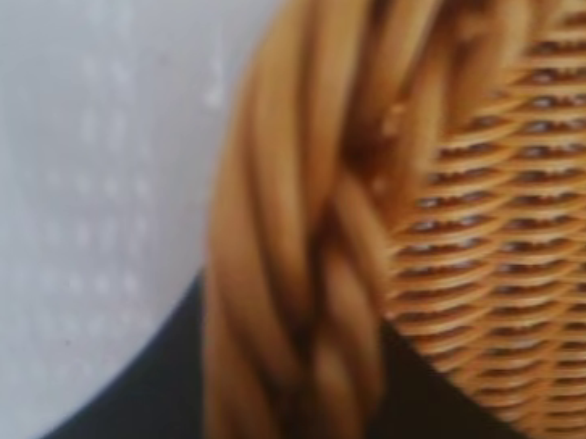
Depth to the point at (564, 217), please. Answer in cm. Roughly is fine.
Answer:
~17 centimeters
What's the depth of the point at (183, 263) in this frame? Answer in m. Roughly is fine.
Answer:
~0.17 meters
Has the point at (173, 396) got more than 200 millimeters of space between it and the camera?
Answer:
no
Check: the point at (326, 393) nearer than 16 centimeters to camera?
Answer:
yes
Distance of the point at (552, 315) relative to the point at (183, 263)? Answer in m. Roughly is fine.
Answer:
~0.08 meters
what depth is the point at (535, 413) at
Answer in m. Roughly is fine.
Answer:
~0.19 meters
